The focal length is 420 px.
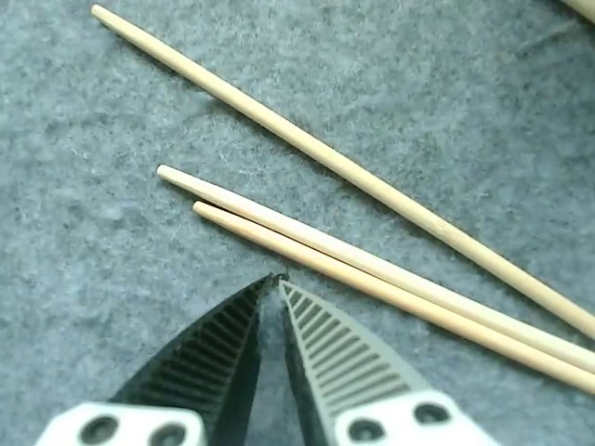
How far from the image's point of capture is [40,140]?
14.4 cm

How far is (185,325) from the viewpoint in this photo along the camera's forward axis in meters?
0.136

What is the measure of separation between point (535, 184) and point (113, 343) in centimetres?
14.2

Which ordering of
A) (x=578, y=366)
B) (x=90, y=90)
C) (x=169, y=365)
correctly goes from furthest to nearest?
(x=90, y=90)
(x=578, y=366)
(x=169, y=365)

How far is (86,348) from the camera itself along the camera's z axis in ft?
0.450

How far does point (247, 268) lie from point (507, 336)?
0.080 m

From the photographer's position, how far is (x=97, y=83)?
0.144m

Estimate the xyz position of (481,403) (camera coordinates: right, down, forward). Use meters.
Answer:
(0.054, 0.054, 0.125)

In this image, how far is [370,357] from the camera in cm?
8.5

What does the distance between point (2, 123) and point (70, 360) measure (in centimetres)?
8.5

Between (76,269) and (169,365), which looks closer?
(169,365)

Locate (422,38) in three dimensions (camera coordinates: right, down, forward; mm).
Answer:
(40, -59, 135)

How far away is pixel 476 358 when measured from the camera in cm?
12.6

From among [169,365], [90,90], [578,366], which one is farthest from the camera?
[90,90]

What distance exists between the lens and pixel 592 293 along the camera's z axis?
126mm

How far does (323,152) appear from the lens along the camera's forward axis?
132 mm

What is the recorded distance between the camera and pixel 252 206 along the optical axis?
5.23 inches

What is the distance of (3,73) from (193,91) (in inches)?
2.74

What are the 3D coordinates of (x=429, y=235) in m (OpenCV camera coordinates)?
(0.041, 0.004, 0.131)

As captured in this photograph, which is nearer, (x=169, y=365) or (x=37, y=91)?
(x=169, y=365)

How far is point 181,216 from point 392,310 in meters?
0.074

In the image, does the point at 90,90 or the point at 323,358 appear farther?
the point at 90,90

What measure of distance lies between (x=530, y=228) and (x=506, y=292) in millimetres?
21
